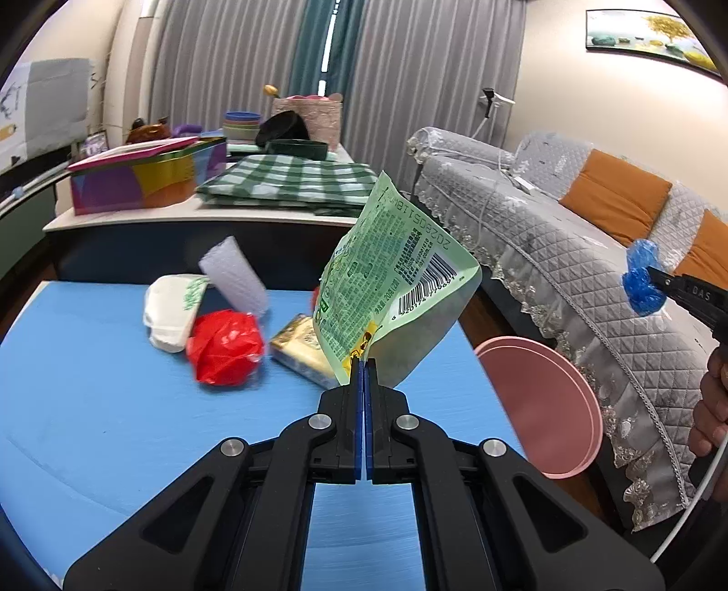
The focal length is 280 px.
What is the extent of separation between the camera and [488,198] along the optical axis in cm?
92.4

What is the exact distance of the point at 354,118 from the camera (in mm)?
1779

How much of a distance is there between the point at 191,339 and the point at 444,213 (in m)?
1.252

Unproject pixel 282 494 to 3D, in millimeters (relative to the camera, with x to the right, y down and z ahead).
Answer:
(-18, 45, 50)

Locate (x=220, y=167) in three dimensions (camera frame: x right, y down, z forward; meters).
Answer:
(-0.270, -0.243, 0.436)

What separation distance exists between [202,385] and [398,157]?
2.177 metres

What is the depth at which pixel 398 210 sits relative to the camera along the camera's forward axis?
0.128 m

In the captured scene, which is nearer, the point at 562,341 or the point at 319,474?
the point at 319,474

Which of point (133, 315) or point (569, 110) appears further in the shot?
point (569, 110)

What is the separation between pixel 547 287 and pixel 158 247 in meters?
0.845

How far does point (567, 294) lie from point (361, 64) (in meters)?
2.002

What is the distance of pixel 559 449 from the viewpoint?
32.8 centimetres

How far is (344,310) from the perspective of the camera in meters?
0.150

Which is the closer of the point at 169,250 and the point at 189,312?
the point at 189,312

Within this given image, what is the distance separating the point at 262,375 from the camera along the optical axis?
24.6cm

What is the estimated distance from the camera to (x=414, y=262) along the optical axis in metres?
0.122

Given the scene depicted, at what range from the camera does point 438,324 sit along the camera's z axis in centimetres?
11.6
